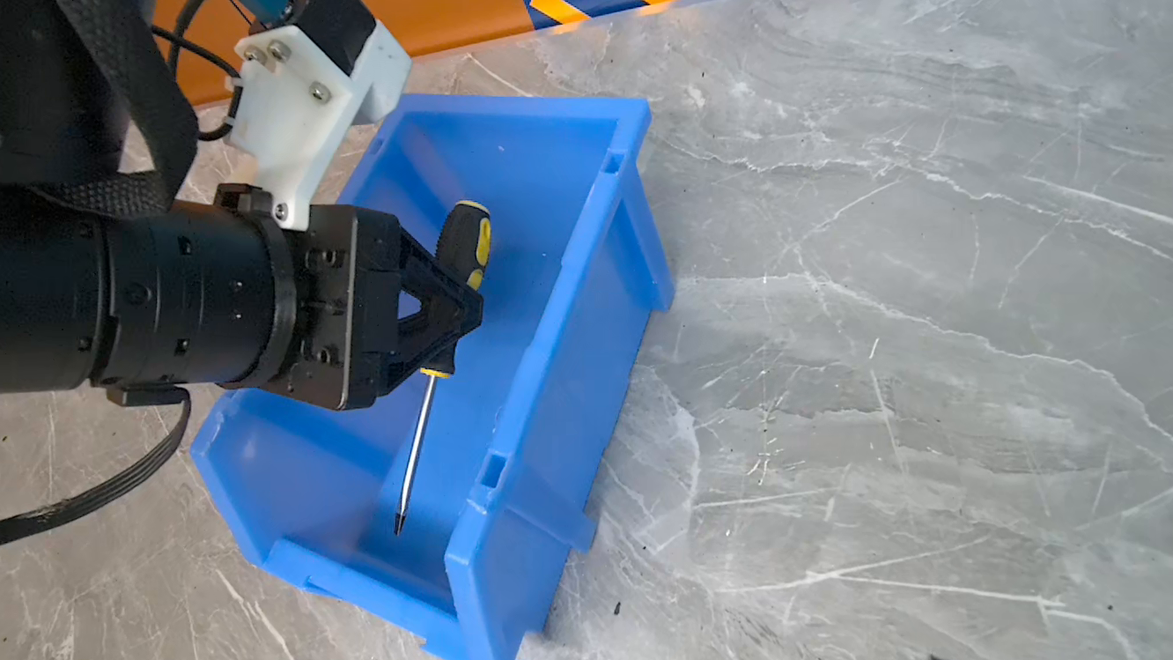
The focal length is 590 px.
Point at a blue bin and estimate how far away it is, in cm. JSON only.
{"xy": [298, 469], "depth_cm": 30.2}
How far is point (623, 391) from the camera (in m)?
0.333
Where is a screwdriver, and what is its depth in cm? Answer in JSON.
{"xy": [463, 241], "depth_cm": 29.9}
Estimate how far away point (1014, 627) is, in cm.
24.4
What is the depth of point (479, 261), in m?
0.306
